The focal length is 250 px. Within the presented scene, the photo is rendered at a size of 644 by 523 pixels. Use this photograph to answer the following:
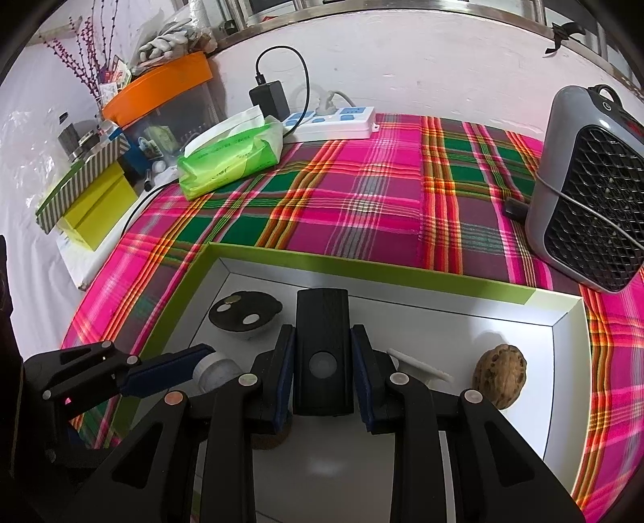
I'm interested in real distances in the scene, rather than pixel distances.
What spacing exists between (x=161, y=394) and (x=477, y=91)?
0.529 m

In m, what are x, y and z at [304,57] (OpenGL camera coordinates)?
(-0.028, 0.385, -0.326)

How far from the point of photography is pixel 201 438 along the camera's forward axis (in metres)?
0.064

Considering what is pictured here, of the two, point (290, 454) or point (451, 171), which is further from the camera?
point (451, 171)

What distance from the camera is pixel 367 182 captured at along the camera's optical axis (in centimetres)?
21.9

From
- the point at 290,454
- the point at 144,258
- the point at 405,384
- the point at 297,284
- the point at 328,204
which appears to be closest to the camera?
the point at 405,384

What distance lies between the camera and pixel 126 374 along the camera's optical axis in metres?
0.088

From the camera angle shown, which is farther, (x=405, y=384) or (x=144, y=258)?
(x=144, y=258)

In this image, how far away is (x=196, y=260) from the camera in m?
0.151

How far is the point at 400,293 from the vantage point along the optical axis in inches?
5.07

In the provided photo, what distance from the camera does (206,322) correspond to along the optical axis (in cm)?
16.0

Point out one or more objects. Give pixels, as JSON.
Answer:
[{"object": "tray", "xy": [564, 402]}]

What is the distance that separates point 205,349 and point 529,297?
0.172 m

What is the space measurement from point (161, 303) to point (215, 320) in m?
0.094

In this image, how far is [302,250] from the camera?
7.19 inches

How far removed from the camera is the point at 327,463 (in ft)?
0.311

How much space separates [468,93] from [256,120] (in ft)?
1.091

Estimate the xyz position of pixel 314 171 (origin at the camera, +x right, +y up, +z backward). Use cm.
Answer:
(-0.6, 10.4, -25.0)
